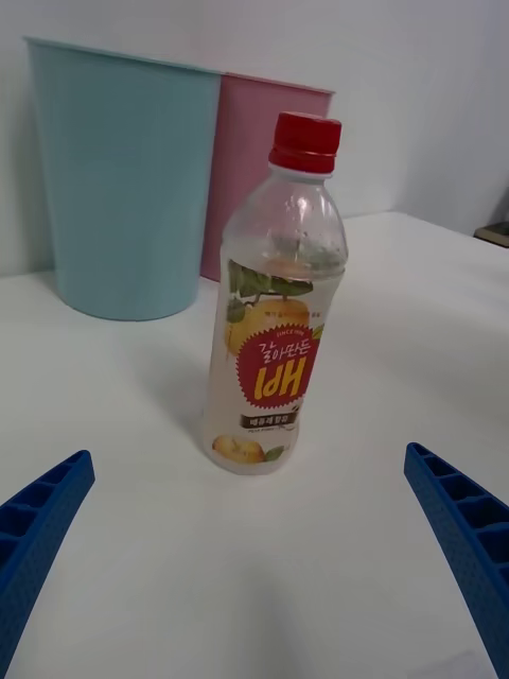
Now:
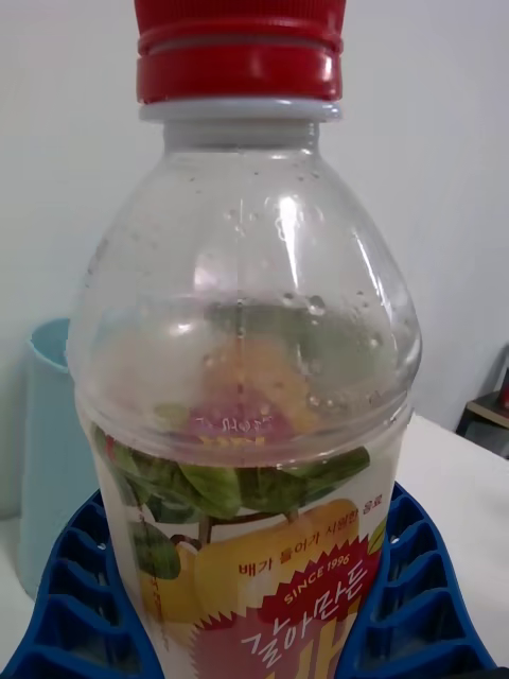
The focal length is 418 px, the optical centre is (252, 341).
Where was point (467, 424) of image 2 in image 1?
hidden
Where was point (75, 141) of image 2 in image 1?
out of view
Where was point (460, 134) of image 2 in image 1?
out of view
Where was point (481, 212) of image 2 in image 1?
out of view
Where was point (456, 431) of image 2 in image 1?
hidden
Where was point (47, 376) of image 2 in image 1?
[49, 59]
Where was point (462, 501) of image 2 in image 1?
[461, 271]
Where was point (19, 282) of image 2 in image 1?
out of view
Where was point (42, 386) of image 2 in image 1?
[48, 74]
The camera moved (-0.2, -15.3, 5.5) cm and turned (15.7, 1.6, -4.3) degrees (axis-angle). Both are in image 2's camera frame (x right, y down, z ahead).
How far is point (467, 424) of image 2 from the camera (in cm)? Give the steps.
Same point in image 1: hidden, so can't triangulate
Estimated depth ~ 154.8 cm
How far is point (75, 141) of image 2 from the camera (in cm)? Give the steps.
Same point in image 1: out of view, so can't triangulate
Estimated depth ~ 34.5 cm
